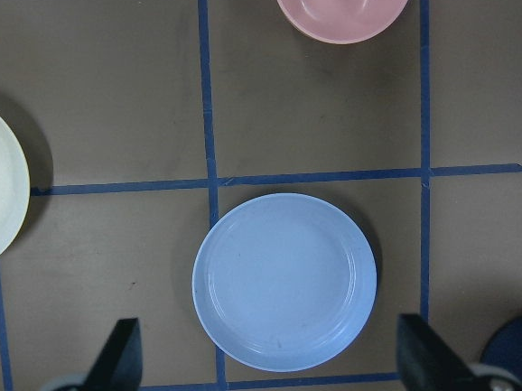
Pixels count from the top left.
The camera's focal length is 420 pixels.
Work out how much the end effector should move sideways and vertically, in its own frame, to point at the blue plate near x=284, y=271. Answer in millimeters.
right 43, then down 82
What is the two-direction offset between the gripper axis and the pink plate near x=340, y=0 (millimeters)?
right 99, then up 217
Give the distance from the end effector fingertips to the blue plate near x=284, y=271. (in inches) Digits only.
12.7
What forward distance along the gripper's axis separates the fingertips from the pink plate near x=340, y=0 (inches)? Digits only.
12.1
